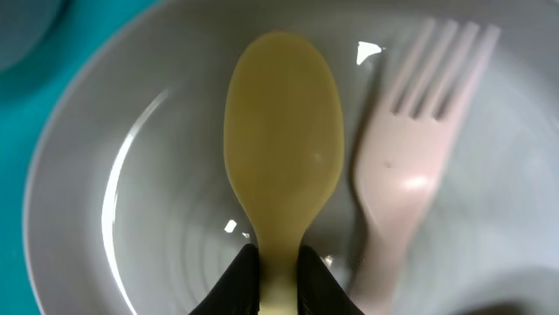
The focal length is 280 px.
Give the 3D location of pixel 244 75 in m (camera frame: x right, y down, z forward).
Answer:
(-0.009, -0.022, 0.078)

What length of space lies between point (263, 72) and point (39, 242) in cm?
8.9

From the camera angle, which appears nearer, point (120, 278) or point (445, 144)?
point (445, 144)

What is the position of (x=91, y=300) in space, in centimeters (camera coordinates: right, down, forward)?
(-6.8, 5.3, 10.3)

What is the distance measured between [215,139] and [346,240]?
54 mm

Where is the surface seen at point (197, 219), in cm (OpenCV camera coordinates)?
(-2.7, 2.1, 9.6)

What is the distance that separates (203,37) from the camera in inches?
3.11

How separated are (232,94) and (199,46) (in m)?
0.017

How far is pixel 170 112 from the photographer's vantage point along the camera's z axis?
0.087 m

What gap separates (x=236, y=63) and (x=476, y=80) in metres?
0.065

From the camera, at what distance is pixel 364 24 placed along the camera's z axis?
7.6 centimetres

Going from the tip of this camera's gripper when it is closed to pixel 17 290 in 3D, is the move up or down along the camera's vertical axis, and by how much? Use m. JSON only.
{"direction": "down", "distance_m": 0.021}

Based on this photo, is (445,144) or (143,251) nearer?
(445,144)

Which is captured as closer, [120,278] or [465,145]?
[465,145]

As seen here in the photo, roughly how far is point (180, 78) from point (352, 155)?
5.6 cm

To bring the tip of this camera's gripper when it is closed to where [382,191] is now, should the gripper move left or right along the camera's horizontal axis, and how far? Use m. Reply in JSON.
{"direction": "right", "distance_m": 0.032}

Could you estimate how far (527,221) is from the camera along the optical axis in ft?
0.284

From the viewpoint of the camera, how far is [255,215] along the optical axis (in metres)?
0.084

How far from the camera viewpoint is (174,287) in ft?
0.347

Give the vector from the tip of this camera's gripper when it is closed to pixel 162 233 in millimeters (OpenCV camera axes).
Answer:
(-40, -8, 4)

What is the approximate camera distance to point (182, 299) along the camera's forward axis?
0.107m

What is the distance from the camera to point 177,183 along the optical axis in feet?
0.303

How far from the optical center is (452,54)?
2.81 inches

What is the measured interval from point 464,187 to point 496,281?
0.122 ft

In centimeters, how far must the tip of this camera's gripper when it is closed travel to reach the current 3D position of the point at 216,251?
2.2
